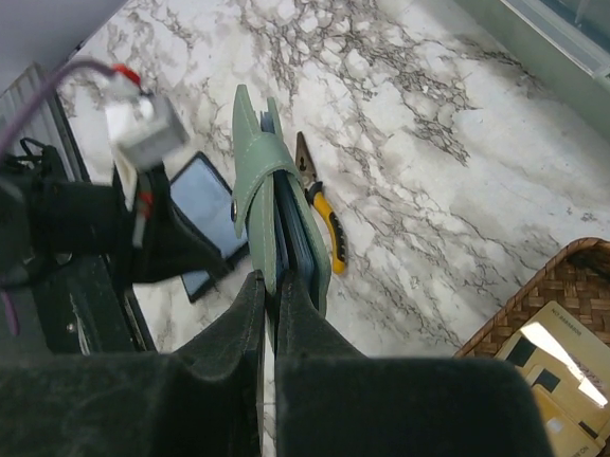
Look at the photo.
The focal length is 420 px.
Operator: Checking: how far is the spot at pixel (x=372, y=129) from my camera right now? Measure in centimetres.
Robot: 42.4cm
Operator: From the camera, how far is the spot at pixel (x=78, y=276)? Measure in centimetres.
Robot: 53.6cm
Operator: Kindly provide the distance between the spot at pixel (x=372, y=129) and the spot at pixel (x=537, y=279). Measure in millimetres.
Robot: 222mm
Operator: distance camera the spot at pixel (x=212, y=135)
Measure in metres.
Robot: 0.505m
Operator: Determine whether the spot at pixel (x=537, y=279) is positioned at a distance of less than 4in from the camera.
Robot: no
